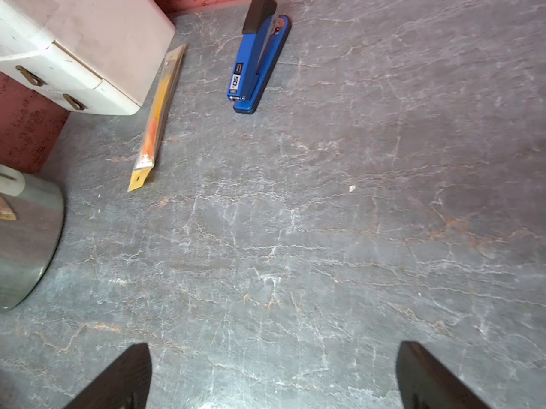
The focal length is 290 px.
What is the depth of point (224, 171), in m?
0.39
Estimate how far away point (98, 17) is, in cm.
44.6
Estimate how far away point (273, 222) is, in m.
0.34
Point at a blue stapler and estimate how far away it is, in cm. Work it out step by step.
Pixel: (267, 28)
Opposite edges: (239, 46), (277, 59)
Span in pixels = √((277 − 239)² + (59 − 46)²) = 40 px
True span ≈ 5.7 cm
Depth = focal length × true span / span in pixels = 290 × 5.7 / 40 = 41.3 cm
